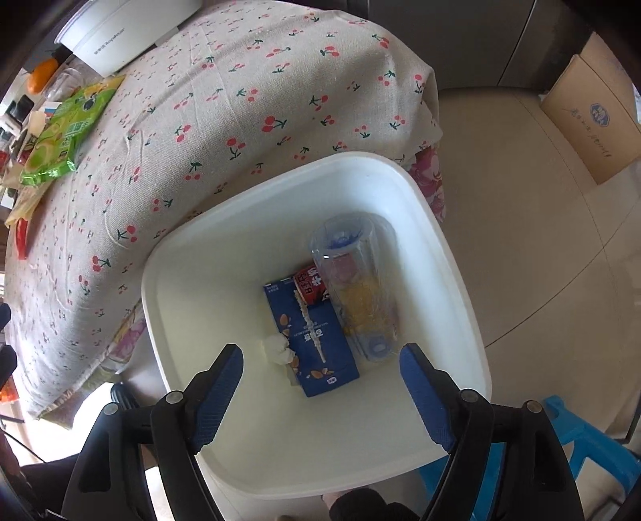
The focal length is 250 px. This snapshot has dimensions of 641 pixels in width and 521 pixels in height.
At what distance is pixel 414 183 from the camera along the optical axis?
14.6 centimetres

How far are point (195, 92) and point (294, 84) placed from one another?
0.255 ft

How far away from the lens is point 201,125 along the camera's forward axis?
0.114 meters

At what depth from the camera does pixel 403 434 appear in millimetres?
165

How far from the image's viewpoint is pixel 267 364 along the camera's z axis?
0.321 m

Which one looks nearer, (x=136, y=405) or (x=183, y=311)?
(x=183, y=311)

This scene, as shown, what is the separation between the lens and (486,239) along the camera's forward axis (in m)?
0.386

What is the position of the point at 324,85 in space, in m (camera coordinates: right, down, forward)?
(0.002, -0.125, 0.121)

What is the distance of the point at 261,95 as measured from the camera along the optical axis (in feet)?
0.367

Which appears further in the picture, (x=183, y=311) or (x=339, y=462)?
(x=183, y=311)

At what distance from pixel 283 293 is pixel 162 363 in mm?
226

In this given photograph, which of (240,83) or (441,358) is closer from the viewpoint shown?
(240,83)

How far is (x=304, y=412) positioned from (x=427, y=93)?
388 mm

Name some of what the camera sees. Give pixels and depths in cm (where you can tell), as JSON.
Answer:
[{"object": "white bin", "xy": [460, 289], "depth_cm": 13.6}, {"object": "clear bottle", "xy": [356, 281]}, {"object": "red can", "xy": [308, 287], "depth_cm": 33.2}, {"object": "blue carton", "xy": [316, 345], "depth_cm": 35.8}]

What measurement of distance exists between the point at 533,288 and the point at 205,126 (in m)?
0.568

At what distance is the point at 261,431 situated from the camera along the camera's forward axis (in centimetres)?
21.9

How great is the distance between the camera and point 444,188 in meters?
0.403

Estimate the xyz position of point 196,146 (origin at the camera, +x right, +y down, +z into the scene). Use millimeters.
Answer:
(-73, -79, 115)
